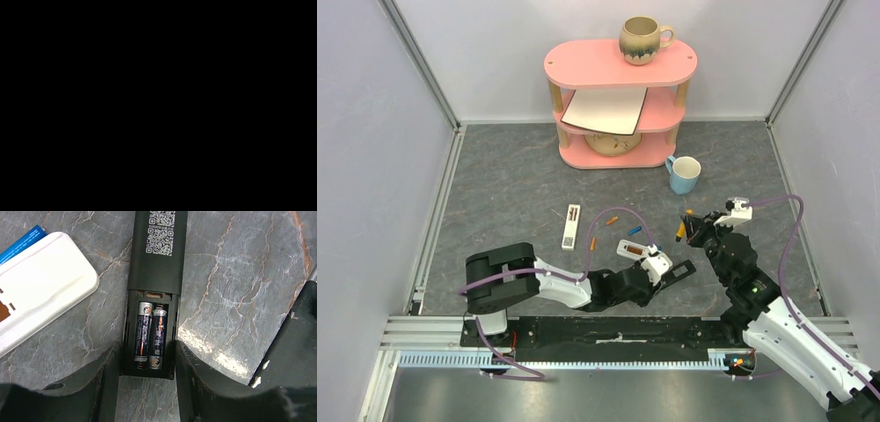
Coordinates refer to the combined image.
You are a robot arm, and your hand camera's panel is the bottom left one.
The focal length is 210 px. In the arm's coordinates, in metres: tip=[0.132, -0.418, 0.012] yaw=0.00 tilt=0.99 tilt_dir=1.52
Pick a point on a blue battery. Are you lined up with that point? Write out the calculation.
Blue battery: at (18, 245)
Going straight down, the gripper lands at: (147, 348)
Gap right in the image: about -0.090 m
Gap up in the image: about 0.071 m
Image right, in the arm's axes = (cos(yaw), sin(yaw)) = (cos(0.00), sin(0.00)) = (1.000, 0.000)
Image up, in the arm's axes = (-sin(yaw), cos(yaw)) = (0.000, 1.000)
Move = gap right * image right + gap up * image up = -0.090 * (1.000, 0.000) + 0.071 * (0.000, 1.000) = (-0.090, 0.071) m
New position = tip + move = (0.132, -0.418) + (-0.090, 0.071) = (0.042, -0.347) m
Length of the move = sqrt((-0.090)^2 + 0.071^2) = 0.115 m
Lined up (within 0.02 m)? 0.115 >= 0.02, so no
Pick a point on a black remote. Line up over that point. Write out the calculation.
Black remote: at (156, 257)
Going straight down, the gripper lands at: (147, 348)
Gap right in the image: about 0.005 m
Gap up in the image: about 0.064 m
Image right, in the arm's axes = (cos(yaw), sin(yaw)) = (cos(0.00), sin(0.00)) = (1.000, 0.000)
Image up, in the arm's axes = (-sin(yaw), cos(yaw)) = (0.000, 1.000)
Move = gap right * image right + gap up * image up = 0.005 * (1.000, 0.000) + 0.064 * (0.000, 1.000) = (0.005, 0.064) m
New position = tip + move = (0.132, -0.418) + (0.005, 0.064) = (0.137, -0.354) m
Length of the move = sqrt(0.005^2 + 0.064^2) = 0.064 m
Lined up before moving (within 0.02 m)? 0.064 >= 0.02, so no
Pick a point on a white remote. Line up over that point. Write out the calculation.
White remote: at (32, 295)
Going straight down, the gripper lands at: (147, 348)
Gap right in the image: about -0.075 m
Gap up in the image: about 0.034 m
Image right, in the arm's axes = (cos(yaw), sin(yaw)) = (cos(0.00), sin(0.00)) = (1.000, 0.000)
Image up, in the arm's axes = (-sin(yaw), cos(yaw)) = (0.000, 1.000)
Move = gap right * image right + gap up * image up = -0.075 * (1.000, 0.000) + 0.034 * (0.000, 1.000) = (-0.075, 0.034) m
New position = tip + move = (0.132, -0.418) + (-0.075, 0.034) = (0.057, -0.384) m
Length of the move = sqrt((-0.075)^2 + 0.034^2) = 0.082 m
Lined up before moving (within 0.02 m)? 0.082 >= 0.02, so no
